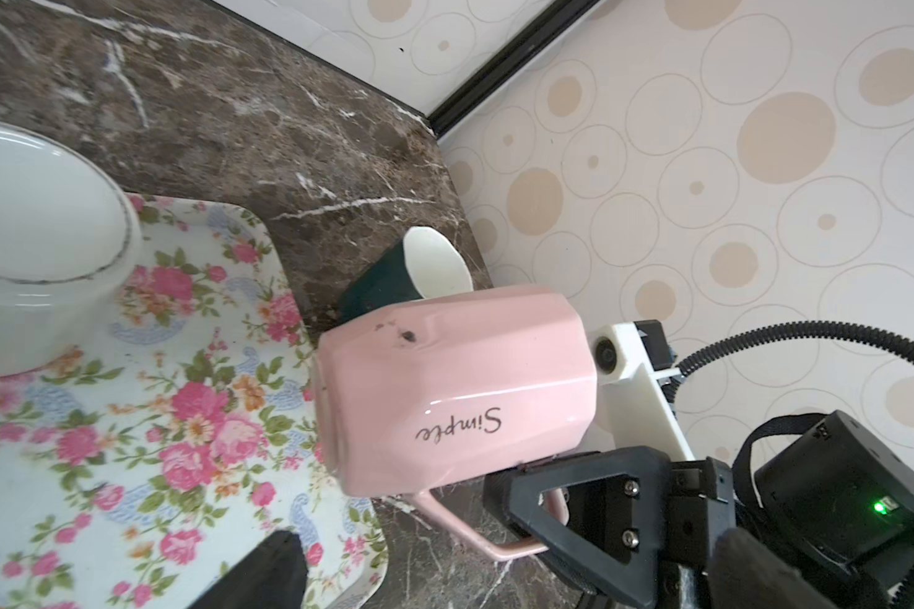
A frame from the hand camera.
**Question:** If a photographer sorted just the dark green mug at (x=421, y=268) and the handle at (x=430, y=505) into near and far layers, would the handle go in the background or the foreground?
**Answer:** the foreground

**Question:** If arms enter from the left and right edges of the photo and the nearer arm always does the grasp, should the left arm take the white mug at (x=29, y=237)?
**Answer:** yes

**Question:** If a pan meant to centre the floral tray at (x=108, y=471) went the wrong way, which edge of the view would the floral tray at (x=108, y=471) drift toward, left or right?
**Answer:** left

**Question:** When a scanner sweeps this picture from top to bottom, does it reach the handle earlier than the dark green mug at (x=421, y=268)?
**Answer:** no

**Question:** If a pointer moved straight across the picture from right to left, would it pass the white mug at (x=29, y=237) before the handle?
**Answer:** no

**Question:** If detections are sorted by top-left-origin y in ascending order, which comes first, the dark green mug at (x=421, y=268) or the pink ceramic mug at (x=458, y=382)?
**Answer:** the dark green mug

